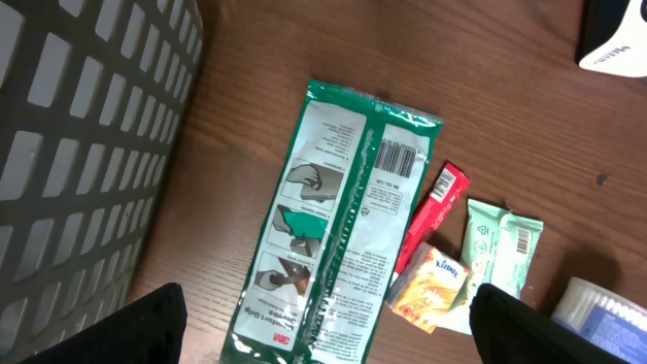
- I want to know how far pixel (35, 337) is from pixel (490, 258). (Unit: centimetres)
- Somewhere around 34.5 cm.
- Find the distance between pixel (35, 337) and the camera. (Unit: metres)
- About 0.165 m.
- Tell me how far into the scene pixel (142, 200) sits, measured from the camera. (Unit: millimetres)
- Pixel (142, 200) sits about 262 mm away.
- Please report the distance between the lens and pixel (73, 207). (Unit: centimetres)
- 16.3 cm, roughly.
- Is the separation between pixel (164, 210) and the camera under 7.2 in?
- No
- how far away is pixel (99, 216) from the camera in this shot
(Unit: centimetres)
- Approximately 19.3 cm.
